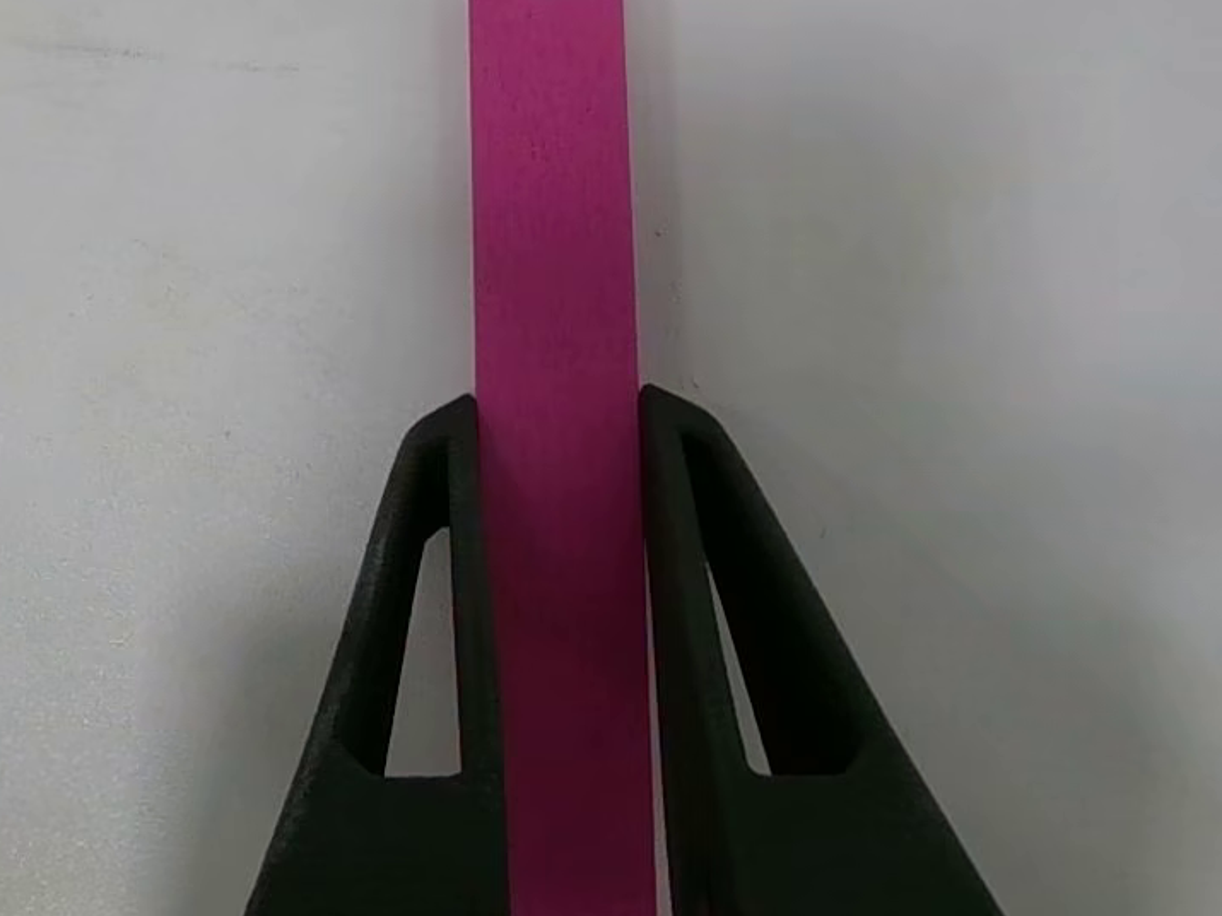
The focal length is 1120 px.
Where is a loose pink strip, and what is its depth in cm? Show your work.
Location: (558, 369)
Endpoints: (479, 434), (638, 427)
Apparent size = √((638 - 479)² + (434 - 427)²) = 159 px
True size ≈ 1.7 cm
Depth = focal length · true size / apparent size = 1120 · 1.7 / 159 = 12.0 cm
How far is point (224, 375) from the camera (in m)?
0.126
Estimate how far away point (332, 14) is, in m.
0.130
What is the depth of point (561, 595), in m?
0.117
